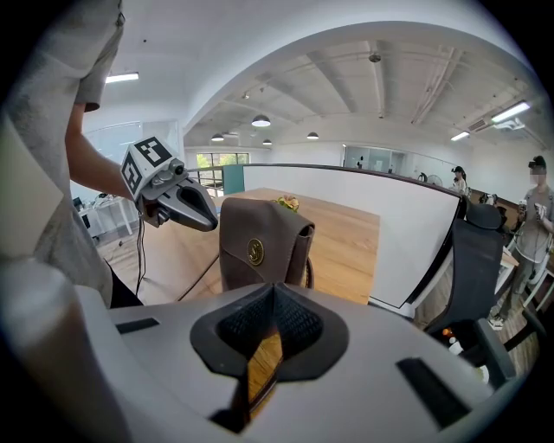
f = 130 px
Question: Measure the spot at column 315, row 268 to the spot at column 261, row 187, straight line. Use m.
Answer: 1.15 m

Question: Measure the spot at column 267, row 187 to the spot at column 220, row 106, straight line. Use m.
Answer: 4.78 m

Question: Measure the spot at column 211, row 128 to the spot at column 325, row 110, straight line. Use m.
Answer: 4.87 m

Question: What's the distance from my viewpoint to the spot at column 325, row 110 (m)?
Answer: 4.36 m

Question: Let me know the depth of the spot at column 220, row 106. Use m.
Answer: 3.61 m

